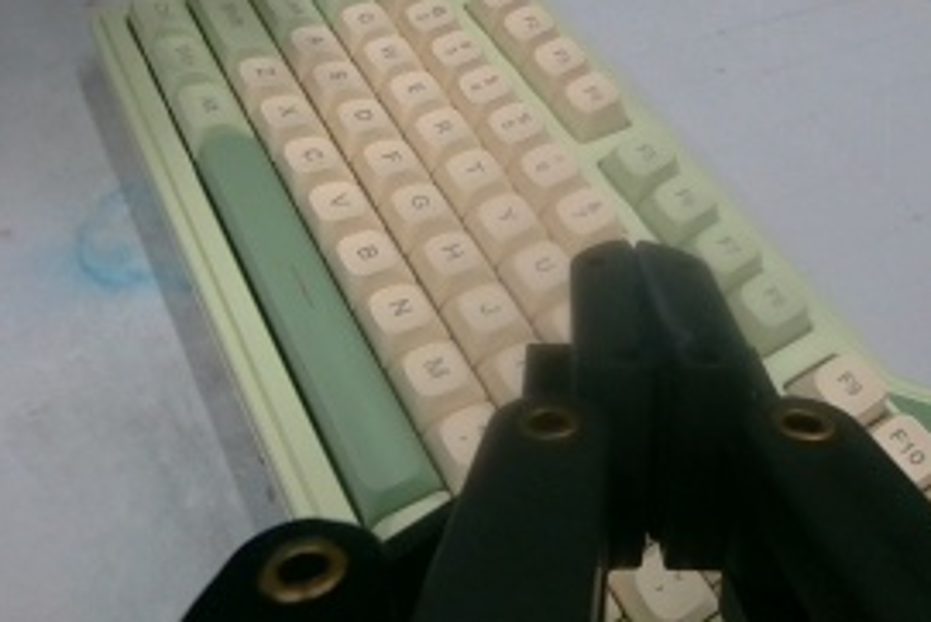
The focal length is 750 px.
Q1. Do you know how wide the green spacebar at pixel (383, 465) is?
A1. 1.7cm

